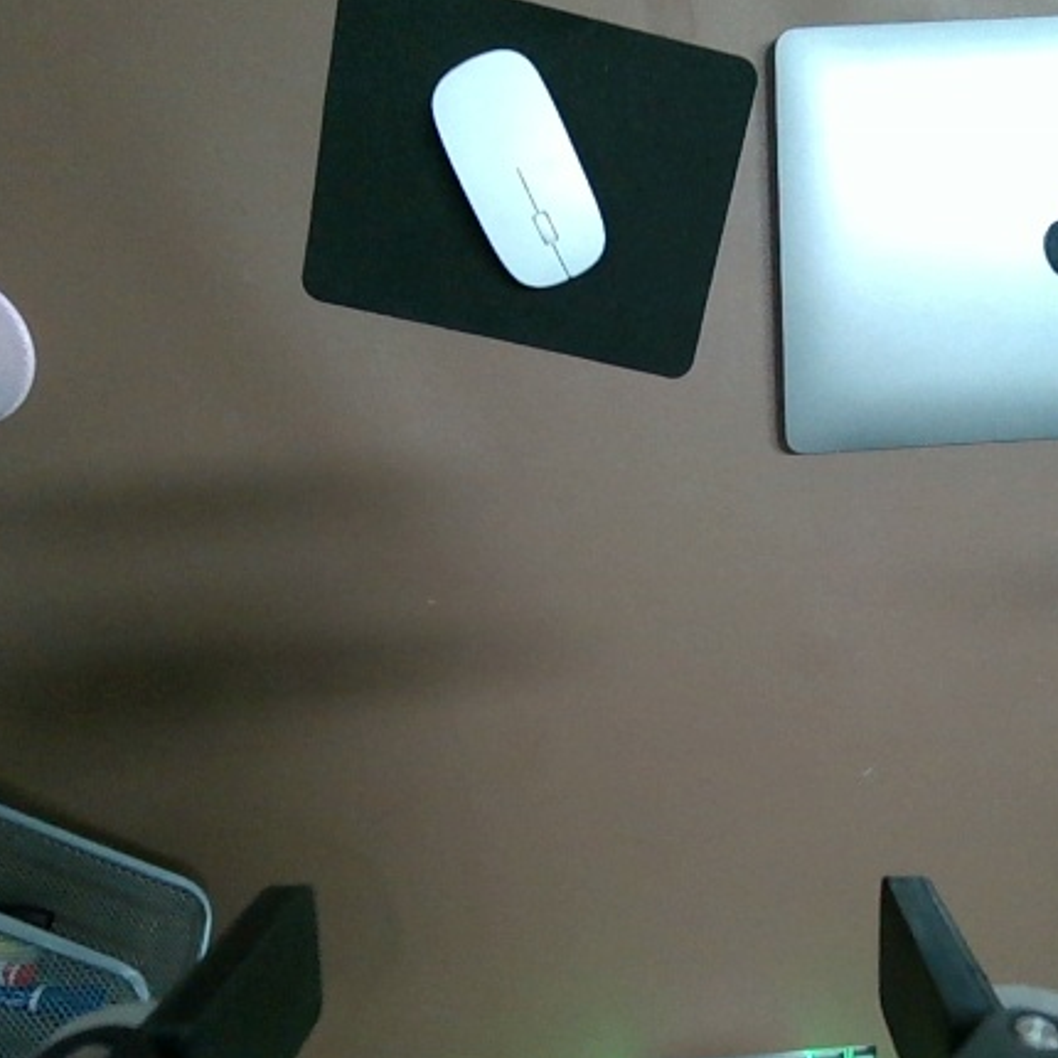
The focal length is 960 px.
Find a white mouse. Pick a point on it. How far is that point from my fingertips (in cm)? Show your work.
Where the fingertips would meet: pixel (604, 902), depth ≈ 16.4 cm
White mouse: pixel (500, 126), depth ≈ 45.2 cm
Forward = object depth - fingertip depth = 45.2 - 16.4 = 28.8 cm
Right of the fingertips ≈ -6.8 cm
Down from the fingertips ≈ -26.0 cm
Distance = √(forward² + right² + down²) = √(28.8² + (-6.8)² + (-26.0)²) = 39.4 cm
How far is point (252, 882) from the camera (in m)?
0.583
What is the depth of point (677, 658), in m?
0.555
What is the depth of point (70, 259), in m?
0.481
